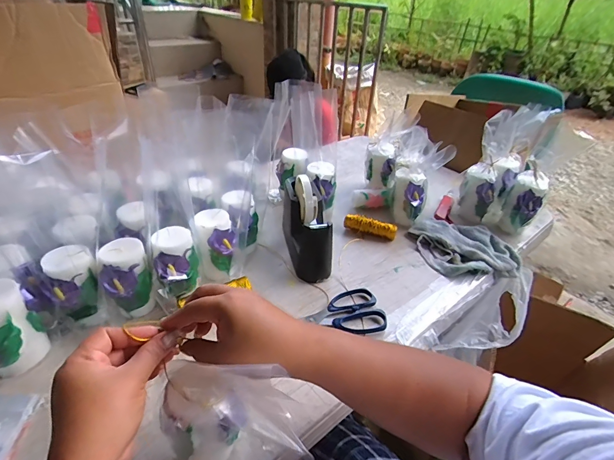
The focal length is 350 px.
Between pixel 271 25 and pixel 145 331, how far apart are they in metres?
2.530

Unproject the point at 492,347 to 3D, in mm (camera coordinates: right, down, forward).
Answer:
(335, 213, 629)

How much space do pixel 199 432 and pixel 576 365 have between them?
955 millimetres

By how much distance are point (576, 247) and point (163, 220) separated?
7.259 ft

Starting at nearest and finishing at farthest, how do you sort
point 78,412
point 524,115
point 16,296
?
point 78,412 → point 16,296 → point 524,115

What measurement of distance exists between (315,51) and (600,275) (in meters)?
2.052

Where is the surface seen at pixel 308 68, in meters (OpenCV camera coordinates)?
(0.008, -0.752, 1.620)

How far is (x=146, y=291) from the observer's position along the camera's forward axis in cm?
47.3

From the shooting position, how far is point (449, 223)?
26.88 inches

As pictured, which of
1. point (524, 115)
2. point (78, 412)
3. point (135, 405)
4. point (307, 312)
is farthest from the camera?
point (524, 115)

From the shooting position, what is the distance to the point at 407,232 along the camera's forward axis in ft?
2.242

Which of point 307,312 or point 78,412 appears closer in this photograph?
point 78,412

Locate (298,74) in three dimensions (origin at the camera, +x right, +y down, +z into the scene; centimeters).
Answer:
(-3.9, -69.3, 155.1)

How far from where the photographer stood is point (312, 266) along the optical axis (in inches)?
21.64

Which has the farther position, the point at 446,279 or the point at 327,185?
the point at 327,185

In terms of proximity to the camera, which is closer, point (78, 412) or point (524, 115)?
point (78, 412)

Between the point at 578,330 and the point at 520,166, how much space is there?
40.9 centimetres

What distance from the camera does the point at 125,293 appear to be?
0.449 metres

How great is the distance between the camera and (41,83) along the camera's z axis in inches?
23.57

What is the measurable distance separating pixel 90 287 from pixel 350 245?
397mm

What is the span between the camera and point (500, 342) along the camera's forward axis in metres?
0.637

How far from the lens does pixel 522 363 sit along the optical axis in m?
0.942

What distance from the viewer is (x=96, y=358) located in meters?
0.271
